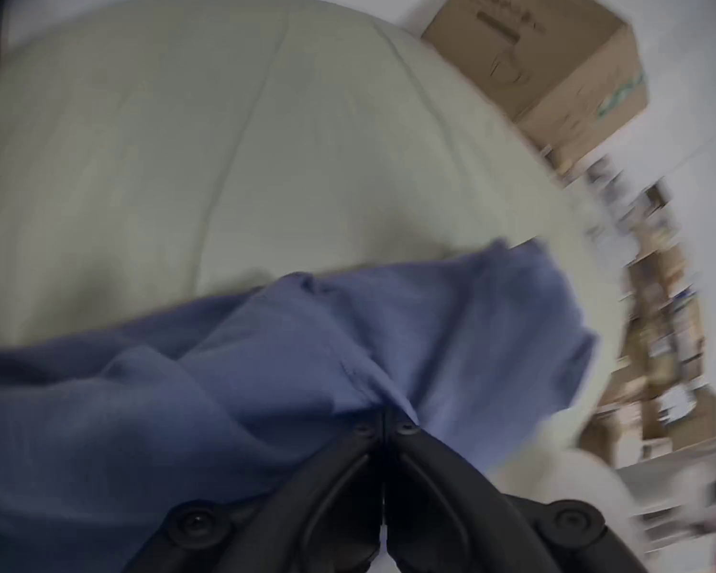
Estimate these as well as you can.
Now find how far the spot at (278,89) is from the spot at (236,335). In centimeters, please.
~21.6 cm

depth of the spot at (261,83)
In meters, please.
~0.189 m

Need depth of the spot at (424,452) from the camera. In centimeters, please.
~7.0 cm

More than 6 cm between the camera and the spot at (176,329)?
yes

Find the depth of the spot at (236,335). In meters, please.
~0.093 m

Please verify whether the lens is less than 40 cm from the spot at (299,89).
yes

